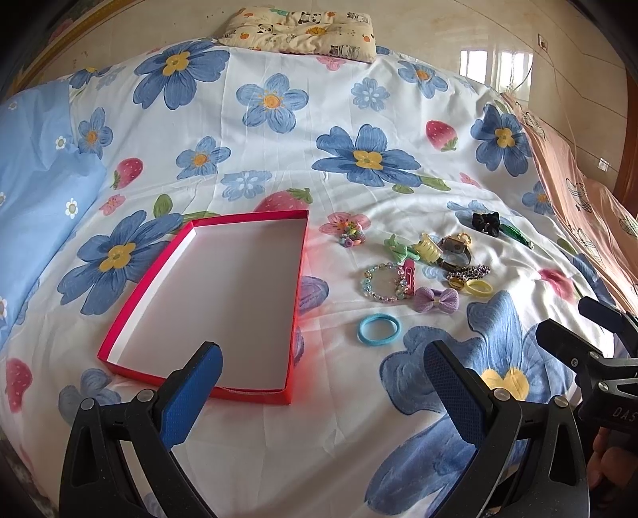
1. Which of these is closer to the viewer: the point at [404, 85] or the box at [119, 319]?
the box at [119, 319]
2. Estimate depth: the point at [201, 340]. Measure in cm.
22.6 cm
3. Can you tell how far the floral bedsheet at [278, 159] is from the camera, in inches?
22.0 in
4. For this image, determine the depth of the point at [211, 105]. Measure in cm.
46.2 cm
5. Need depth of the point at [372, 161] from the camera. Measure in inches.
23.1 in
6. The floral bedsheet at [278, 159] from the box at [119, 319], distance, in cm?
49.8 cm
